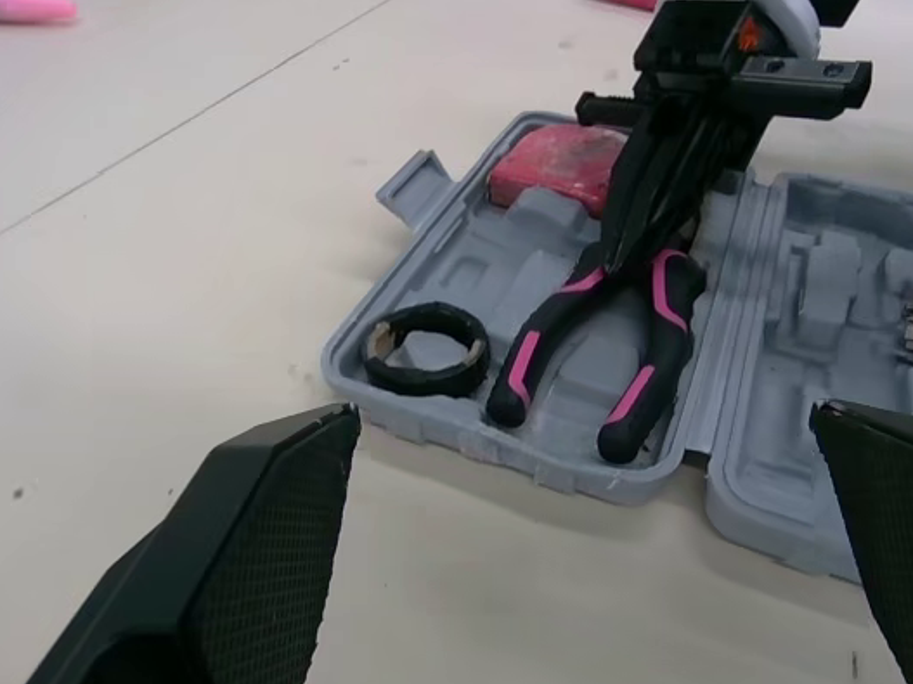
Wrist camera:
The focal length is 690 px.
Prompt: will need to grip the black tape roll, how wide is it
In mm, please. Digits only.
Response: 43

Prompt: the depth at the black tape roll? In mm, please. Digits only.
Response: 243

